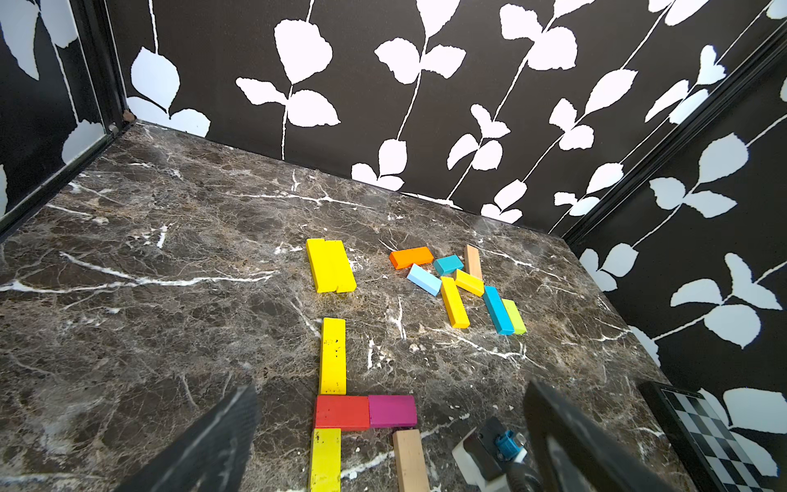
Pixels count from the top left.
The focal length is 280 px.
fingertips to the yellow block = 10.5 inches.
